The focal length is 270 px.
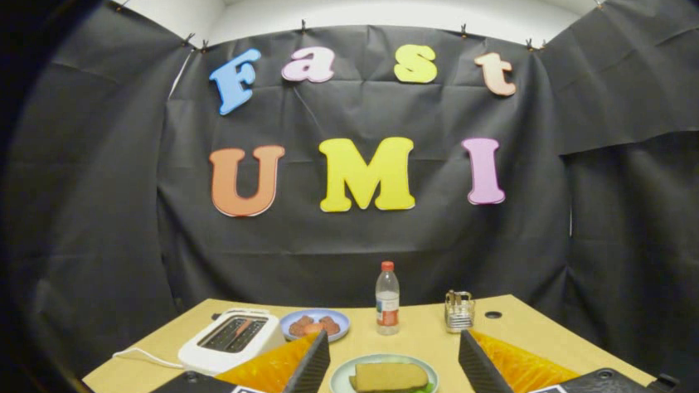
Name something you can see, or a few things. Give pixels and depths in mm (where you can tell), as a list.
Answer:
- small blue plate (291, 319): 713 mm
- white toaster (230, 340): 327 mm
- clear bottle (387, 299)
- small glass holder (458, 310)

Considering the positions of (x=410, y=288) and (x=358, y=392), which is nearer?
(x=358, y=392)

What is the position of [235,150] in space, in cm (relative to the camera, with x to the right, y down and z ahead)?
(-48.7, -22.4, 103.3)

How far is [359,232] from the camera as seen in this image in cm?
99.9

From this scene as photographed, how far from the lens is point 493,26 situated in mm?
1003

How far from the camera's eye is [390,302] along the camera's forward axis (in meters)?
0.632

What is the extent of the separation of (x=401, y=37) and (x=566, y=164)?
3.412 feet

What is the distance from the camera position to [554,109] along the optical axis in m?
0.926

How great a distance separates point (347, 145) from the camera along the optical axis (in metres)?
1.034

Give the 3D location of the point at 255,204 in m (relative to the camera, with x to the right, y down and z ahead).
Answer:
(-0.372, 0.029, 1.010)

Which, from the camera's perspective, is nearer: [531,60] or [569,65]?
[569,65]

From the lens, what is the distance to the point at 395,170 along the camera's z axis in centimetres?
101.9

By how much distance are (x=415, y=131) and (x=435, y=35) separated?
2.093 ft

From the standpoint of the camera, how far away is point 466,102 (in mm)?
1015

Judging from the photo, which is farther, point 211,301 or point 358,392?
point 211,301

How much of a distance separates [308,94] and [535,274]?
1.321 metres

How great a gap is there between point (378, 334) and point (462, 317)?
0.785 feet

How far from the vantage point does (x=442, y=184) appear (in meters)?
1.000
